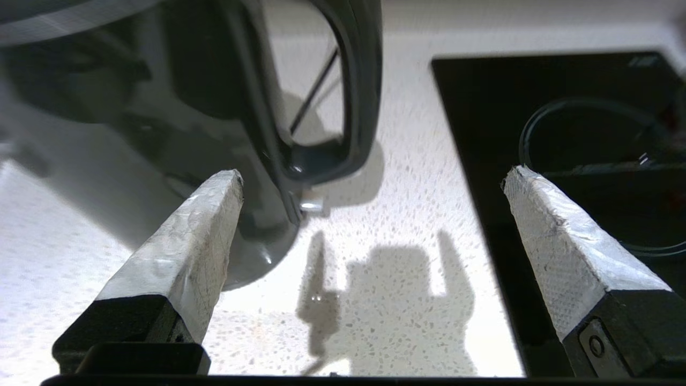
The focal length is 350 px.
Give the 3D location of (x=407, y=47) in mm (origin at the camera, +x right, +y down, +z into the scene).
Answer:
(79, -190, 440)

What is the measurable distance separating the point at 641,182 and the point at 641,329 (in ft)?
1.226

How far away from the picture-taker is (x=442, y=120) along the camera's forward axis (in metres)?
0.385

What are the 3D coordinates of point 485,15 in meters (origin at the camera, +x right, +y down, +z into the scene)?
(0.175, -0.227, 0.430)

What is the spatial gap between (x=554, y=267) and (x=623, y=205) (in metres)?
0.318

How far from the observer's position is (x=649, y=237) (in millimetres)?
321

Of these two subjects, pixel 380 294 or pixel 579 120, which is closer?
pixel 380 294

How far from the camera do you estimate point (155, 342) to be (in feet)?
0.246

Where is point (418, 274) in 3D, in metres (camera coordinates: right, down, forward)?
(0.063, 0.066, 0.299)

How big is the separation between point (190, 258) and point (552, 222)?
0.105 meters

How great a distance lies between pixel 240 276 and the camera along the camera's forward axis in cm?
27.4

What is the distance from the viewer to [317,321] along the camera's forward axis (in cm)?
27.8

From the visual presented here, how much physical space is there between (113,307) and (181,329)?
0.016m

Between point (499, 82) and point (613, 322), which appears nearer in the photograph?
point (613, 322)

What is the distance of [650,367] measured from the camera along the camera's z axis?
0.227ft

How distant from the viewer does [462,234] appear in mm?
318

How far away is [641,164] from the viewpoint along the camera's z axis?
365mm

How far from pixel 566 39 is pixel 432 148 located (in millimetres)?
270

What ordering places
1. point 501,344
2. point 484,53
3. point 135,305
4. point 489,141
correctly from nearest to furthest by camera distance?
point 135,305
point 501,344
point 489,141
point 484,53

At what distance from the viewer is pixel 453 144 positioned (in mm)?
369

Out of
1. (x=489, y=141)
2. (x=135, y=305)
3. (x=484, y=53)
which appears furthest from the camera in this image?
(x=484, y=53)

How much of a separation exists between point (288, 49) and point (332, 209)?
0.757 feet

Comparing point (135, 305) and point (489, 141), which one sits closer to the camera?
point (135, 305)
